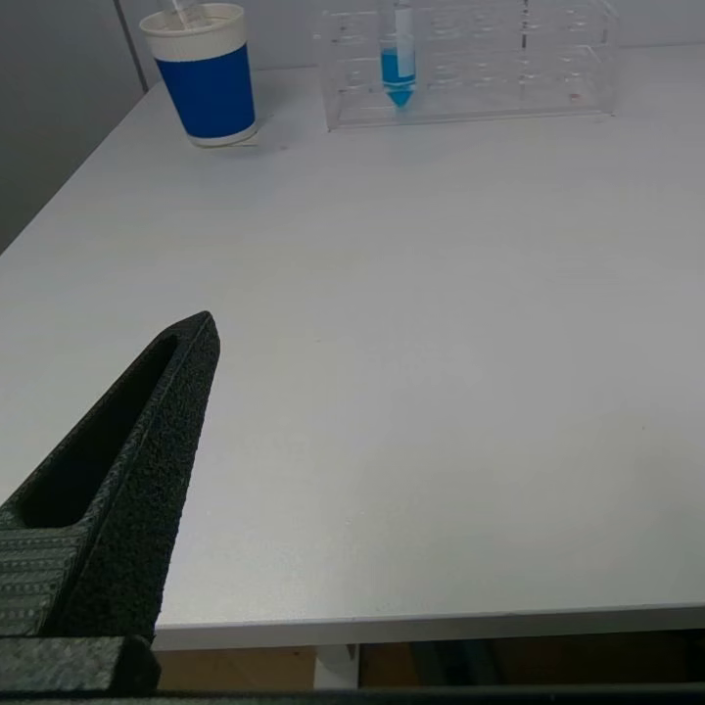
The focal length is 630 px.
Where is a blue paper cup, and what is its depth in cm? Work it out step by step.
Location: (202, 52)
Edges: (166, 84), (249, 67)
Size in the image = √((249 - 166)² + (84 - 67)²) = 85 px
True size ≈ 6.5 cm
Depth = focal length × true size / size in the image = 630 × 6.5 / 85 = 48.2 cm
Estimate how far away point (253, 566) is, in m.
0.23
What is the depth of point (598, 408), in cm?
28.1
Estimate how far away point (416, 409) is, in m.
0.29
